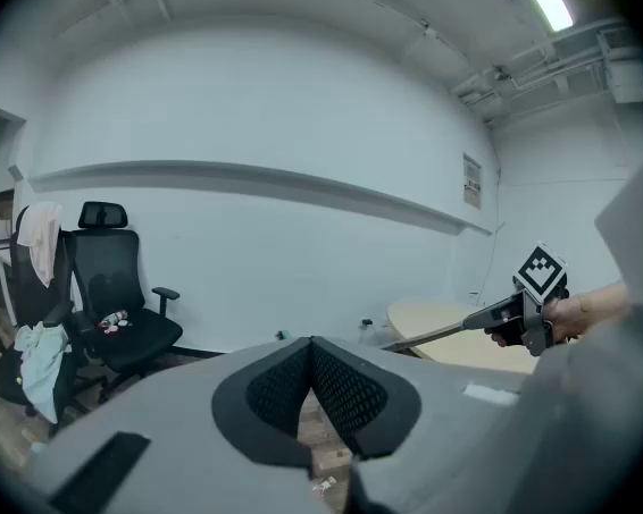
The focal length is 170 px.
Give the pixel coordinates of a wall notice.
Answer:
[472, 182]

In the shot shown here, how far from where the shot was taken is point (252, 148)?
2.949 feet

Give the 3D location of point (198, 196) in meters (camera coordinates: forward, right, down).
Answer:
(0.967, -0.840, -0.410)

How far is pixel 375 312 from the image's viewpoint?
154.2 cm

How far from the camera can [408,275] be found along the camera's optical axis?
62.29 inches

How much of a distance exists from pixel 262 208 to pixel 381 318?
1431mm

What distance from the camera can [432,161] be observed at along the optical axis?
1.31 meters

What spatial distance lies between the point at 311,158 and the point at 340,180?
0.795 ft

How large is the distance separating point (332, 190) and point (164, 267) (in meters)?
1.39

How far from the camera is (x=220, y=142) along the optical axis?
2.740ft

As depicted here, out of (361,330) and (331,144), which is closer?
(331,144)

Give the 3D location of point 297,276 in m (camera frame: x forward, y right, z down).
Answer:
(1.264, -0.182, 0.146)

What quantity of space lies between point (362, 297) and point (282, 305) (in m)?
0.69

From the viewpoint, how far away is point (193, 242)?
39.78 inches

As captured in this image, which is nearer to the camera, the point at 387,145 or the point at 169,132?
the point at 169,132

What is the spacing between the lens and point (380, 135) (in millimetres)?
1124

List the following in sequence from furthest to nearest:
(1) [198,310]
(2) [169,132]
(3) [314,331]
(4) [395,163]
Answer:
(3) [314,331] → (4) [395,163] → (1) [198,310] → (2) [169,132]

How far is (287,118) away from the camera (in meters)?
0.92
